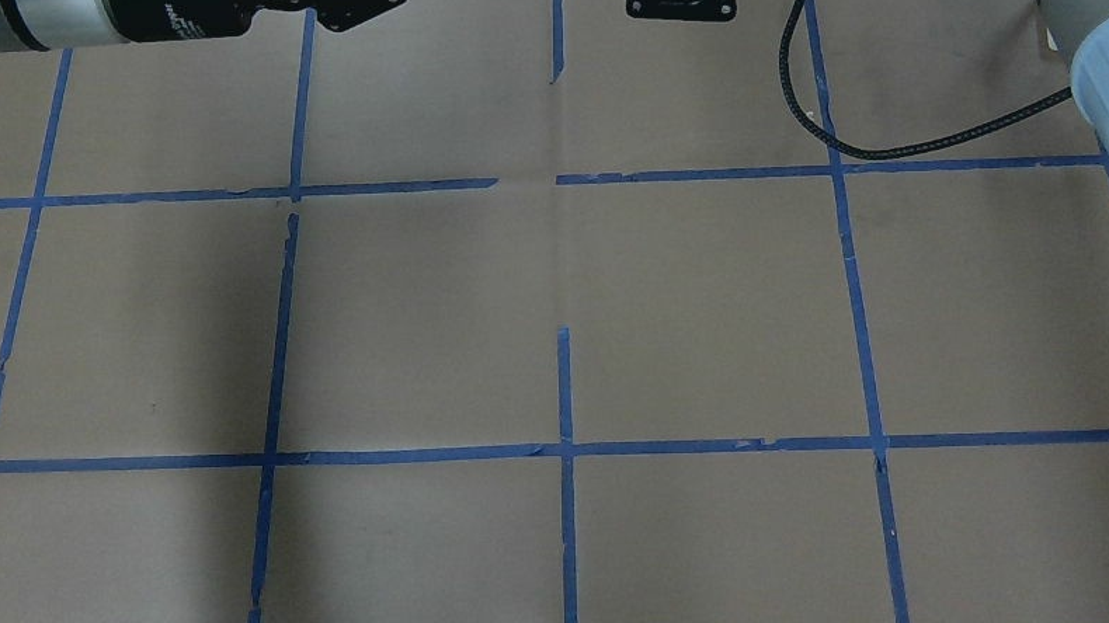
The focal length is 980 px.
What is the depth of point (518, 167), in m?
0.896
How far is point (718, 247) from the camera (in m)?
0.846
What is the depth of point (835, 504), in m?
0.759
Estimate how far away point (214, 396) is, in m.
0.820
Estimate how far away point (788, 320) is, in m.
0.823
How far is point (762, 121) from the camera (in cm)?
90.0
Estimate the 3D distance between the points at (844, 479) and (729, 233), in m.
0.221
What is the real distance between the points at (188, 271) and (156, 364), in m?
0.085
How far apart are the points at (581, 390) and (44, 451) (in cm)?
44.4
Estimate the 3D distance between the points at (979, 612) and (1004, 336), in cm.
21.7
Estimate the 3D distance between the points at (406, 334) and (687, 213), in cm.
26.6
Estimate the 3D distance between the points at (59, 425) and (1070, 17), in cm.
78.7
